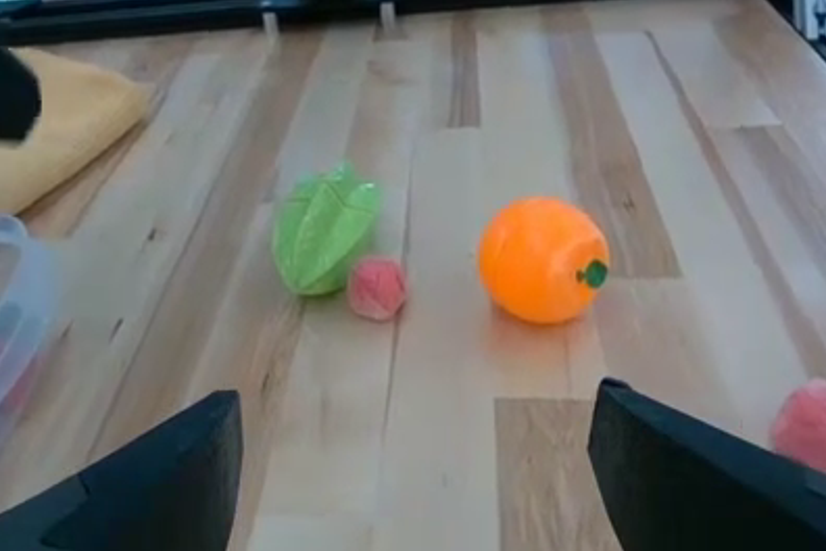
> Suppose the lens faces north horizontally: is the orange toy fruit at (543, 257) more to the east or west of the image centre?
east
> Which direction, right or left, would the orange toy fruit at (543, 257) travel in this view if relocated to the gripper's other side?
left
